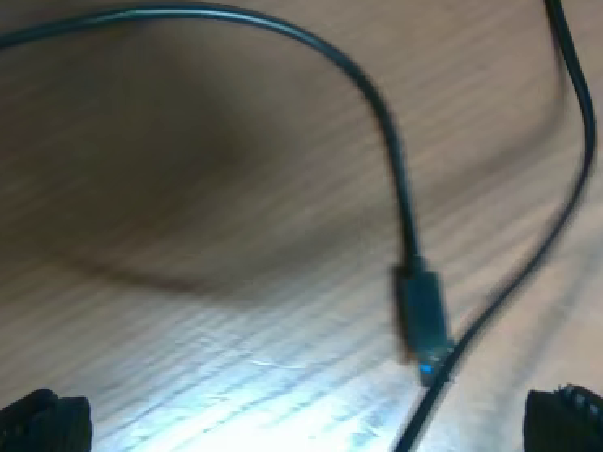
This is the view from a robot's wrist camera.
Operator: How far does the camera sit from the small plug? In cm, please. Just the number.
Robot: 19.3
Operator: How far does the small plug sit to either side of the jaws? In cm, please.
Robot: right: 4.2
